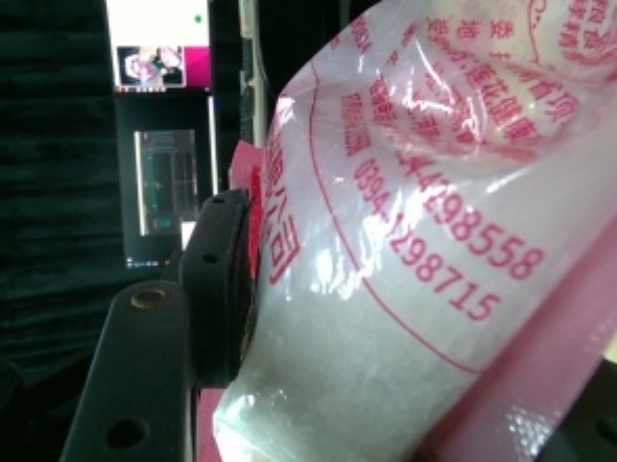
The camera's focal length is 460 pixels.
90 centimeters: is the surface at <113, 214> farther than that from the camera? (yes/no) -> Yes.
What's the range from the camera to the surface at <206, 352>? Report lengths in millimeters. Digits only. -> 85
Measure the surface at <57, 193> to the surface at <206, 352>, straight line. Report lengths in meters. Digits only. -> 2.353
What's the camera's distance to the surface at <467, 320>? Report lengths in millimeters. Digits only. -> 62
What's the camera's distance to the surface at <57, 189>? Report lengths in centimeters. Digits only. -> 210.4
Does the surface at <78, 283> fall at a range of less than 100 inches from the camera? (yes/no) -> Yes.
